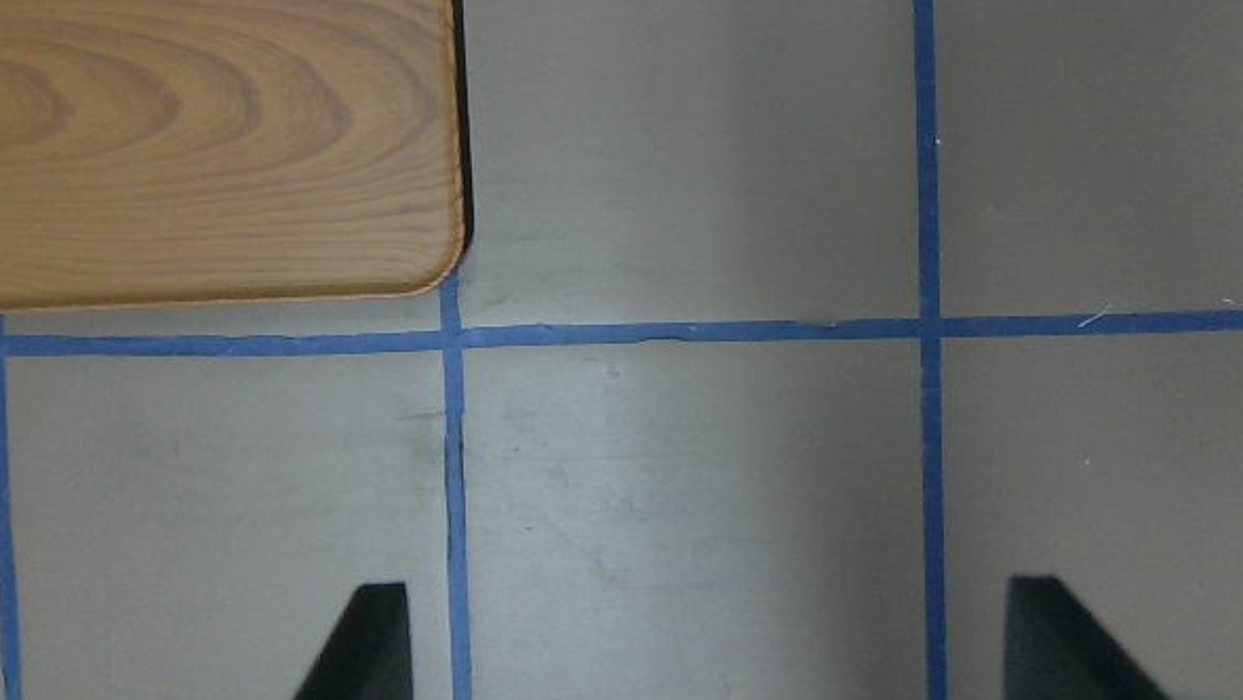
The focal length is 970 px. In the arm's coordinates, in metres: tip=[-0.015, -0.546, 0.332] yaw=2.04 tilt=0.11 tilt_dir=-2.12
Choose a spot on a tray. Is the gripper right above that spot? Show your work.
Tray: at (180, 81)
Spot straight below the gripper: (688, 356)
Gap right in the image ≈ -0.259 m
Gap up in the image ≈ 0.142 m
Image right, in the arm's axes = (cos(yaw), sin(yaw)) = (cos(2.04), sin(2.04)) = (-0.452, 0.892)
Image up, in the arm's axes = (-sin(yaw), cos(yaw)) = (-0.892, -0.452)
Move = gap right · image right + gap up · image up = -0.259 · (-0.452, 0.892) + 0.142 · (-0.892, -0.452) = (-0.010, -0.295) m
Target = tip + move = (-0.015, -0.546) + (-0.010, -0.295) = (-0.025, -0.841) m
Distance to move = √((-0.010)² + (-0.295)²) = 0.295 m
Lined up (within 0.02 m)? 0.295 ≥ 0.02, so no
